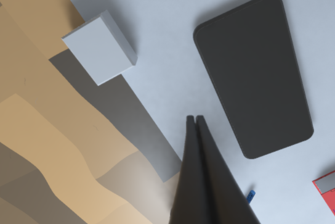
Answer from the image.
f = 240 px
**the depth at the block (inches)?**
6.8 in

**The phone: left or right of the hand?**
right

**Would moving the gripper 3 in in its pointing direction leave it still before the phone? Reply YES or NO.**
YES

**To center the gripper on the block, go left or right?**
left

